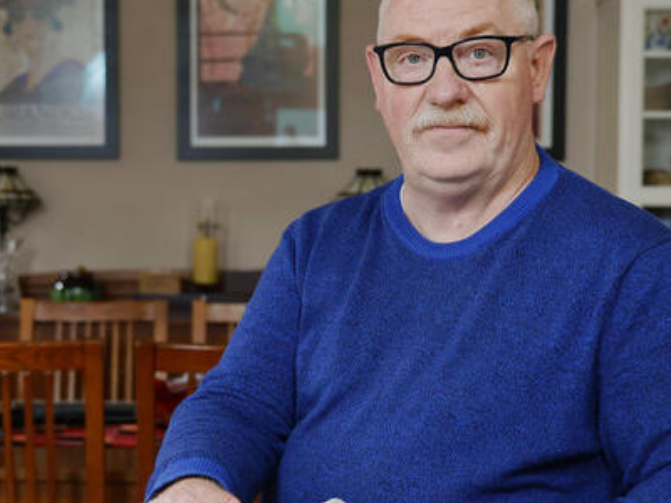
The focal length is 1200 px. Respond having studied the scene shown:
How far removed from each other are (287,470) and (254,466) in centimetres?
4

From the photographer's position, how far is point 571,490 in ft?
3.92

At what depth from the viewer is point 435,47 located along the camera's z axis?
1246 millimetres

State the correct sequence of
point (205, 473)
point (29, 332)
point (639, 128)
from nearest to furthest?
point (205, 473)
point (29, 332)
point (639, 128)

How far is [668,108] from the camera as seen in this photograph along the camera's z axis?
13.2 ft

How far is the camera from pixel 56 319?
3.27 m

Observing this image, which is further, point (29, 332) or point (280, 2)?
point (280, 2)

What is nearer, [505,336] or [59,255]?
[505,336]

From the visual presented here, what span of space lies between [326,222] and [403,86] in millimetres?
215

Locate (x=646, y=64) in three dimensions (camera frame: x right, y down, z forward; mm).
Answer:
(1021, -613, 4002)

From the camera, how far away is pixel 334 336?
129cm

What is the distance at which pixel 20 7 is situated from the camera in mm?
4277

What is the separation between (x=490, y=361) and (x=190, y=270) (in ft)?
10.7

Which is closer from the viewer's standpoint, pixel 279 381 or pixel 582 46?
pixel 279 381

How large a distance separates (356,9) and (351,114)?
1.24 feet

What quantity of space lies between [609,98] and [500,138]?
2.97m

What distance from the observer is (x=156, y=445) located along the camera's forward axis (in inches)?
94.1

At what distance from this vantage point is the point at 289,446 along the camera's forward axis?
4.27ft

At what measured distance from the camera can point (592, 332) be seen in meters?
1.17

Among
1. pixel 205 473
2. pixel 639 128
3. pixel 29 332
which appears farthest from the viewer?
pixel 639 128

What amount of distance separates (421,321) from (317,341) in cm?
14

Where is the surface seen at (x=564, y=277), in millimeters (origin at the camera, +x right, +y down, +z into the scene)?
(227, 26, 1198)

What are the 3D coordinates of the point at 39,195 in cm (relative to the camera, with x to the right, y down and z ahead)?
(-108, -21, 433)
